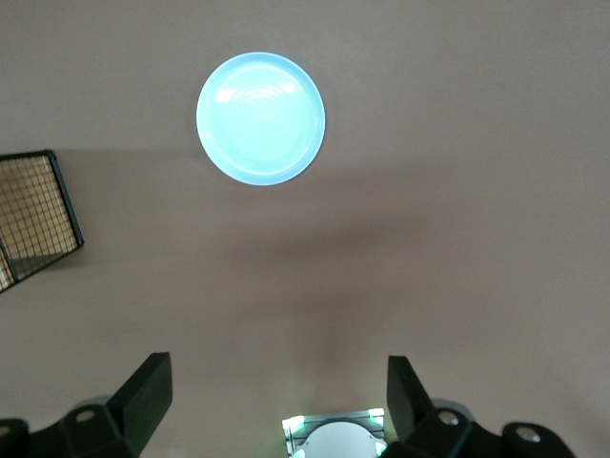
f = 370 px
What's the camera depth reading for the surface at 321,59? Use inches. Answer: about 20.7 in
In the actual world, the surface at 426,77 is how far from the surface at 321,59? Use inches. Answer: about 6.1 in
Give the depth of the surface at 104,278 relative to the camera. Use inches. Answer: about 24.6 in
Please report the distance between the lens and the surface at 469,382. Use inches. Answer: about 27.4 in
